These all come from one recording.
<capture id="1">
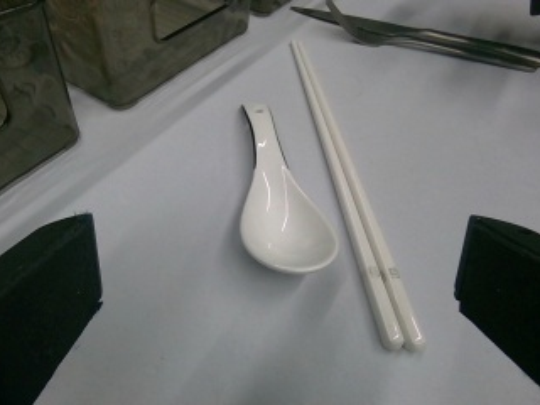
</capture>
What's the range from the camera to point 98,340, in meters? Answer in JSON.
{"estimate_m": 0.138}

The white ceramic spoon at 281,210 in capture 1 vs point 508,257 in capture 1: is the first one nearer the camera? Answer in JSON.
{"estimate": false}

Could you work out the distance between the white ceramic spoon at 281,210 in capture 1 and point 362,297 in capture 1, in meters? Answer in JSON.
{"estimate_m": 0.058}

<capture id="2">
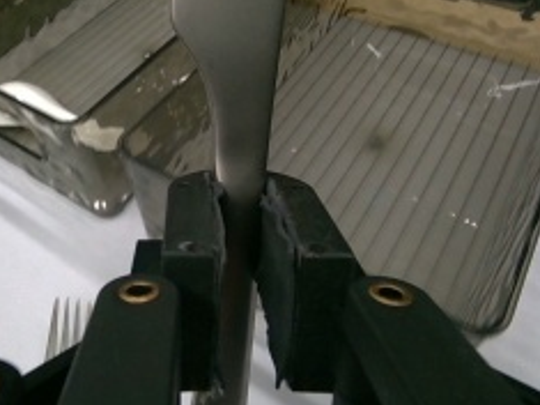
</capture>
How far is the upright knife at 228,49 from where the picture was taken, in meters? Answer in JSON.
{"estimate_m": 0.082}

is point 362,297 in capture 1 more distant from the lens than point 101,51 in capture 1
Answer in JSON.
{"estimate": false}

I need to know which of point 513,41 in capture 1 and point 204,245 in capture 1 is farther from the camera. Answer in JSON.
{"estimate": "point 513,41 in capture 1"}

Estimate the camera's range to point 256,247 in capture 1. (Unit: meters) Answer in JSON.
{"estimate_m": 0.164}

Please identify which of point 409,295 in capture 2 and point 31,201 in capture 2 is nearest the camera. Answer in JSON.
{"estimate": "point 409,295 in capture 2"}

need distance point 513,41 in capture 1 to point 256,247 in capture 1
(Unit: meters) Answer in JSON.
{"estimate_m": 0.354}

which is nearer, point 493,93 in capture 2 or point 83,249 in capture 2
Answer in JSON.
{"estimate": "point 83,249 in capture 2"}

